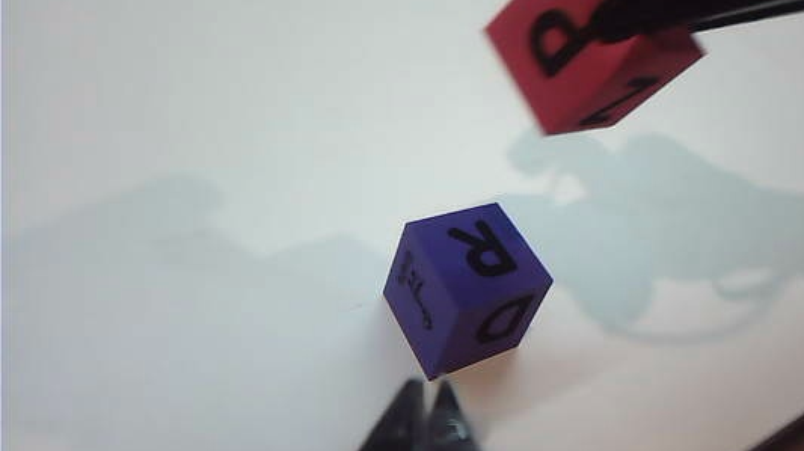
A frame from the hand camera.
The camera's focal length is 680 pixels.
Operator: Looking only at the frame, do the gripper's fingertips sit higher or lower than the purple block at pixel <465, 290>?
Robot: lower
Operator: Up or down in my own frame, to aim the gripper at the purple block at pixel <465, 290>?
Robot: down
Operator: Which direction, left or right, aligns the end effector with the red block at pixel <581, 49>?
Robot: right
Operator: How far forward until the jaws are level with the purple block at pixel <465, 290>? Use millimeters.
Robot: 155 millimetres
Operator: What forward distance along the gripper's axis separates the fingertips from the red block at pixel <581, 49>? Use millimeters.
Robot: 169 millimetres
